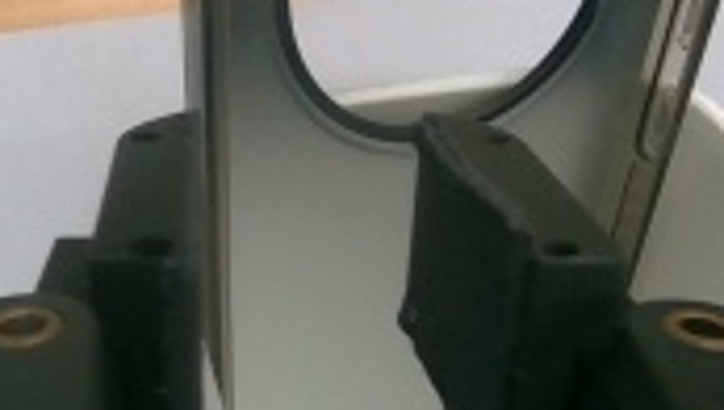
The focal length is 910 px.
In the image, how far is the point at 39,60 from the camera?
24.6cm

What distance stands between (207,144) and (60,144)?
0.14m

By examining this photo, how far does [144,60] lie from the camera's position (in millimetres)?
254

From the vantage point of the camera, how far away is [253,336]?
143mm

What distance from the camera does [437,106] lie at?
0.466 feet

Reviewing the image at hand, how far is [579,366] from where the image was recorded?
3.46 inches

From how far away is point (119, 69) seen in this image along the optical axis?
25.1 cm

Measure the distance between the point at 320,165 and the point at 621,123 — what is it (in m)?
0.05

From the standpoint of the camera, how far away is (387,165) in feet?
0.45

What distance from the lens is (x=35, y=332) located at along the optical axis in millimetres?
76

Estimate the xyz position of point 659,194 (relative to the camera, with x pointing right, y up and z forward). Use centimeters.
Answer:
(5.1, 0.1, 16.7)

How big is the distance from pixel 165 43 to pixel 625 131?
0.485 feet

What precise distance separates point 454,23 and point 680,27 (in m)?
0.15

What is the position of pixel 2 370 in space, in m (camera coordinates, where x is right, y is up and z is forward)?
(-0.029, -0.013, 0.070)

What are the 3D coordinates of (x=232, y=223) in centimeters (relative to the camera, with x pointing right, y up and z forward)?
(-1.8, -0.3, 12.6)

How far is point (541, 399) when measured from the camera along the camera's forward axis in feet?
0.29

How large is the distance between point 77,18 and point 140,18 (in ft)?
0.11
